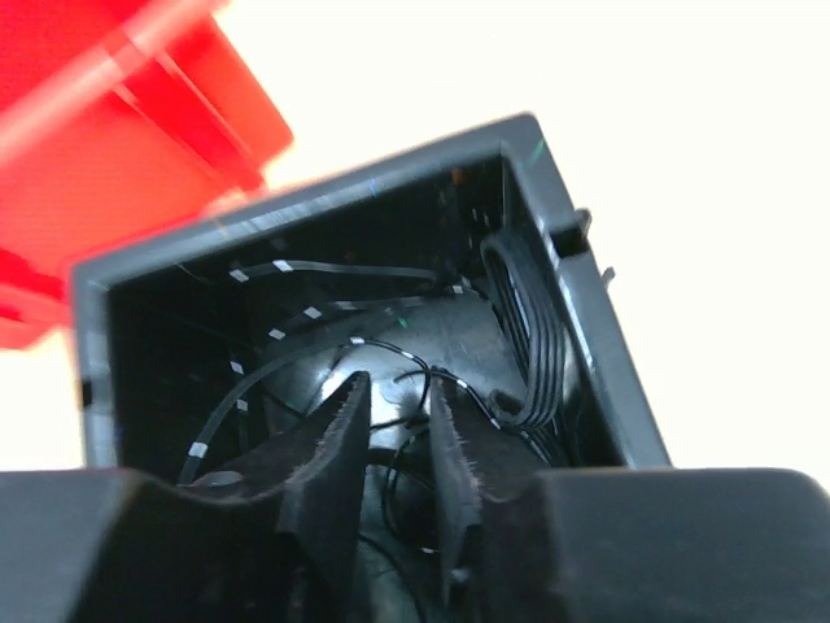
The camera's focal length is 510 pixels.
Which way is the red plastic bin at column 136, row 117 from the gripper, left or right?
Left.
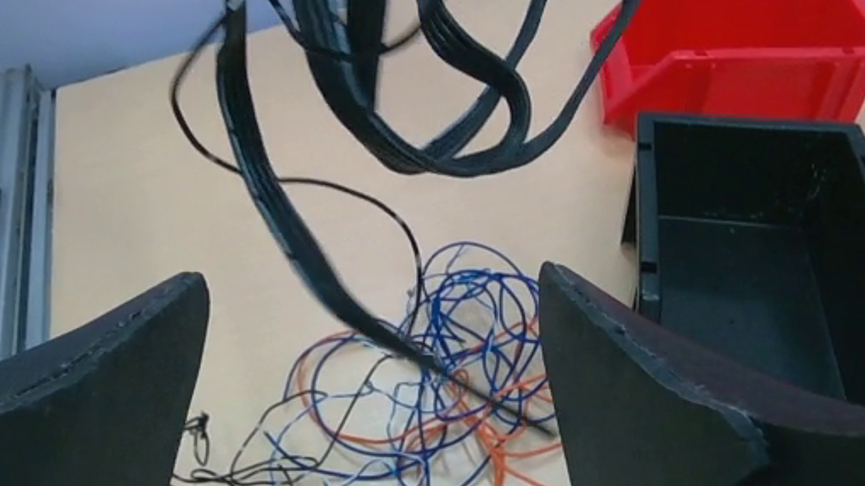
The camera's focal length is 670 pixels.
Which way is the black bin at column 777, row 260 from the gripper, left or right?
Right.
